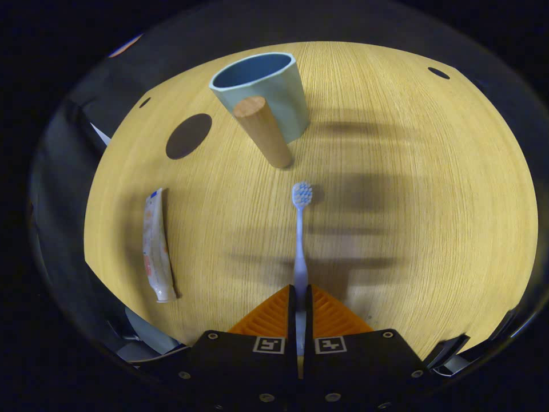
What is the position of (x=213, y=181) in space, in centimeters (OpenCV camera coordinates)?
(-7.2, -3.3, 20.6)

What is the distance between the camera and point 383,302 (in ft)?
0.41

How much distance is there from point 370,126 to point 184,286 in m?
0.31

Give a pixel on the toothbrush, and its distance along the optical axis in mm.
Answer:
(299, 240), 155 mm

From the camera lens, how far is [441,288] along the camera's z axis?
106 millimetres

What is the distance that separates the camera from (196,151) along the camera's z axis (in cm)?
22.9

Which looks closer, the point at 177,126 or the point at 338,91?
the point at 338,91

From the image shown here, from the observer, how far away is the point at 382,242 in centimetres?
13.9

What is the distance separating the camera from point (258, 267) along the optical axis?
16.7 centimetres

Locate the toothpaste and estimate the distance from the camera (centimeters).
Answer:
[156, 252], 18.8 centimeters

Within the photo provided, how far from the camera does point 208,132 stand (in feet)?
0.76

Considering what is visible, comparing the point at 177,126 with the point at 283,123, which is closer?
the point at 283,123

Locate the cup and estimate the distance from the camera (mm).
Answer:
(265, 91), 115 mm

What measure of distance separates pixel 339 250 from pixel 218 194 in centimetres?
14.3

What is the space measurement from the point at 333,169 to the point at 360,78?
190 mm

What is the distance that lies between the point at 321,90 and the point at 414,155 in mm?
156

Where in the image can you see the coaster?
(189,135)

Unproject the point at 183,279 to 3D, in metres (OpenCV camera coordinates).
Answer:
(-0.117, 0.101, 0.191)

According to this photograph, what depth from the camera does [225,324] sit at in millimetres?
163

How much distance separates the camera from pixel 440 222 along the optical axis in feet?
0.40

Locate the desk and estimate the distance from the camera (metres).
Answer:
[417,189], 0.138 metres

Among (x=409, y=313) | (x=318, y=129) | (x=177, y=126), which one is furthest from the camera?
(x=177, y=126)
